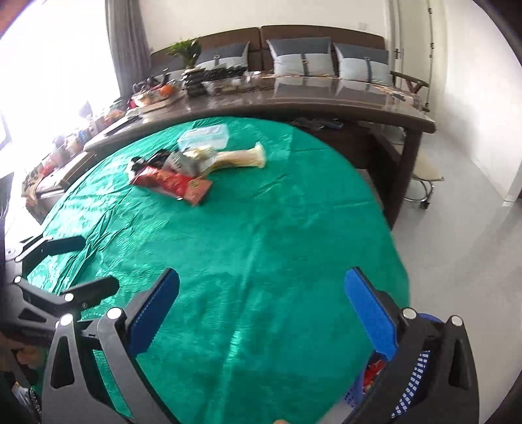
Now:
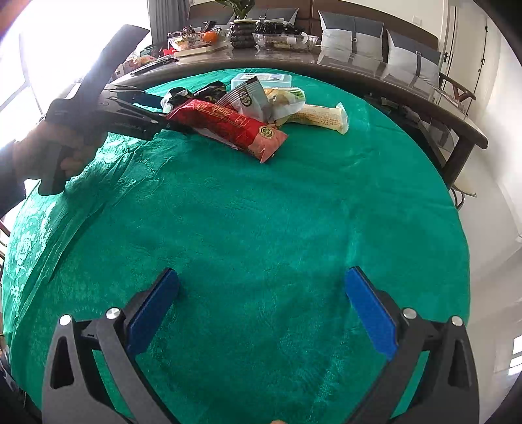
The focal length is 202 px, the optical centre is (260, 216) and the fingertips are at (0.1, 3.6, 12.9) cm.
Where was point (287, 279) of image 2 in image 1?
[205, 279]
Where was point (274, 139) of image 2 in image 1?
[200, 188]
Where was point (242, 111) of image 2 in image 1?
[178, 171]
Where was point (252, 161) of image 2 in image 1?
[188, 205]
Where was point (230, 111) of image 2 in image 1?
[169, 173]
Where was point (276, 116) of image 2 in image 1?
[201, 170]
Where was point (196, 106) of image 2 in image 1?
[148, 173]
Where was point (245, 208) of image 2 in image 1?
[183, 238]
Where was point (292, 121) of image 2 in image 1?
[220, 168]
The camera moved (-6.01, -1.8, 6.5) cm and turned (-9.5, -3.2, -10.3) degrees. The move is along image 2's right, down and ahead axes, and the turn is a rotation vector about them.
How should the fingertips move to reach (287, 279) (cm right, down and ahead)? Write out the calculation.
In image 1: (205, 279)
Lens distortion: too large to triangulate
Depth by eye ≈ 11.0 cm
Right of the camera ≈ 1.6 cm
Down from the camera ≈ 3.6 cm
From the fingertips = (right, down, depth) - fingertips = (1.6, 3.6, 11.0) - (0.1, 3.6, 12.9) = (1.5, 0.0, -1.9) cm
If I closed now, would that point be between the fingertips? yes
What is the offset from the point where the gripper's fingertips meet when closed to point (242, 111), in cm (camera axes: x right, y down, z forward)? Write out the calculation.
In image 1: (178, 171)
Lens distortion: too large to triangulate
Depth by eye ≈ 16.0 cm
Right of the camera ≈ -1.6 cm
Down from the camera ≈ -9.3 cm
From the fingertips = (right, down, depth) - fingertips = (-1.6, -9.3, 16.0) - (0.1, 3.6, 12.9) = (-1.7, -12.9, 3.1) cm
If I closed now, would that point be between the fingertips? no
